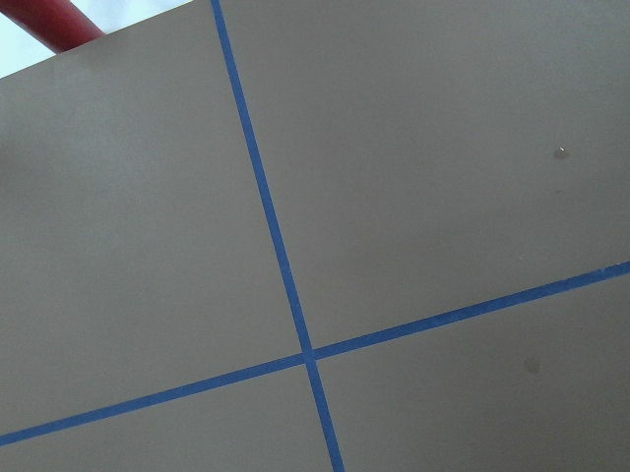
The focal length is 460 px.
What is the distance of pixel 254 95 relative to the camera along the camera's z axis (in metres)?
0.473

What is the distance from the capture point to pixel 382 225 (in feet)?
1.414

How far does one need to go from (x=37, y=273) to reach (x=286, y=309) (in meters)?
0.275

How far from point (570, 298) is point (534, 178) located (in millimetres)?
110

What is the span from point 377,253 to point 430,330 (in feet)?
0.277

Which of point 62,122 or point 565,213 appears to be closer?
point 565,213

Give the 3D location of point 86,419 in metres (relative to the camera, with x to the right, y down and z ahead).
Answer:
(-0.228, 0.180, 0.454)

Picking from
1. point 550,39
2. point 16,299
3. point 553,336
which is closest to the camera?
point 553,336

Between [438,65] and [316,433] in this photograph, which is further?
[438,65]

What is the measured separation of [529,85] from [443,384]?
28.7 centimetres

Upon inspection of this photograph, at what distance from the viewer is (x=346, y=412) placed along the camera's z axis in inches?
16.25

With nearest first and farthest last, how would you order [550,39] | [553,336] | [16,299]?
1. [553,336]
2. [550,39]
3. [16,299]

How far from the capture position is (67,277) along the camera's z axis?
48.0 cm

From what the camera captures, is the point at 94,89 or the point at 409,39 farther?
the point at 94,89

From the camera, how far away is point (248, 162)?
0.464 m

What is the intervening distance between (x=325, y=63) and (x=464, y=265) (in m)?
0.242

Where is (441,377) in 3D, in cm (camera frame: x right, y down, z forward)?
(11.1, 12.2, 40.3)

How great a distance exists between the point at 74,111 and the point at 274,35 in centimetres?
23.8

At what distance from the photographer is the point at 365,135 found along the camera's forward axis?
0.447 m

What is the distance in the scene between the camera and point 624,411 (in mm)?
375

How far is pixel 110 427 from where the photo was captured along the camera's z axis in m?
0.449

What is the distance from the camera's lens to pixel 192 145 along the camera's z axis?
0.477 metres

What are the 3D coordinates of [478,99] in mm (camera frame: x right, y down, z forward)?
(154, -131, 433)
